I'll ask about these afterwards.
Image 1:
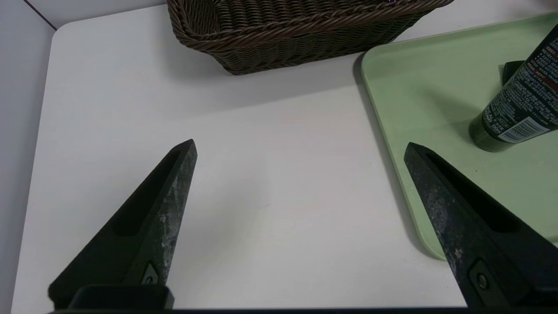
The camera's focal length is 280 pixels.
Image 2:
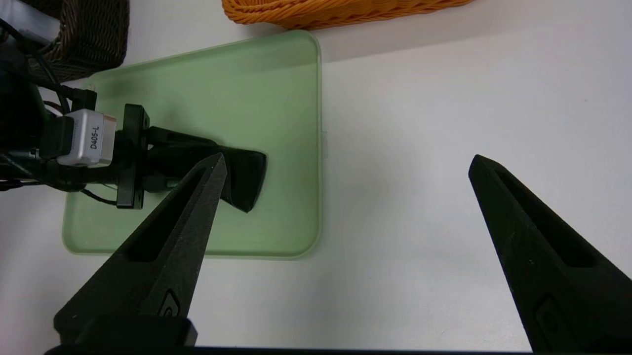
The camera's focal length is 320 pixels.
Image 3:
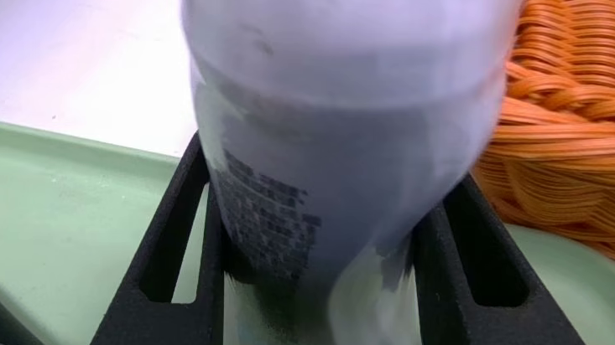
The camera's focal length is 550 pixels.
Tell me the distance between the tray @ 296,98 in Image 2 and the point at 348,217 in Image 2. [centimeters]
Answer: approximately 15.5 cm
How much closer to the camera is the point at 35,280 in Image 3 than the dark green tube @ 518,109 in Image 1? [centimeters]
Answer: 8.0 cm
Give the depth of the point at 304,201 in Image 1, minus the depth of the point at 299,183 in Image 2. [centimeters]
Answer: -5.2 cm
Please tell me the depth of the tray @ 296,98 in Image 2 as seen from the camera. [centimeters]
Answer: approximately 38.1 cm
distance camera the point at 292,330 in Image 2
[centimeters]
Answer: approximately 33.5 cm
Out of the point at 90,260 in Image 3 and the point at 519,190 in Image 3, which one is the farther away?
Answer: the point at 90,260 in Image 3
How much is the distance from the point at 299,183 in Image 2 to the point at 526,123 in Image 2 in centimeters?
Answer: approximately 23.4 cm
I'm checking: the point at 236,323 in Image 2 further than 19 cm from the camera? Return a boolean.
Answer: true
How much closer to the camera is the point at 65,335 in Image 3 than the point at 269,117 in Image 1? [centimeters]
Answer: 18.5 cm
